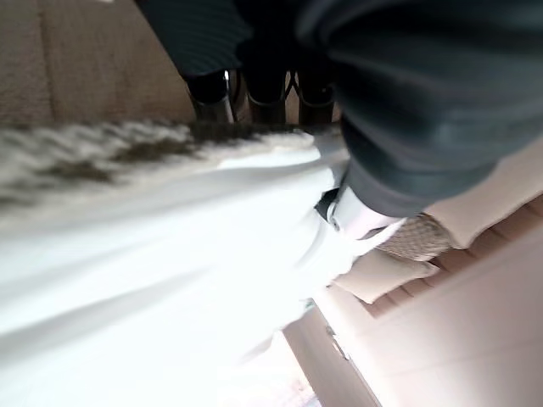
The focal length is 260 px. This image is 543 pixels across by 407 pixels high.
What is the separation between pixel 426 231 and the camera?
1.095 m

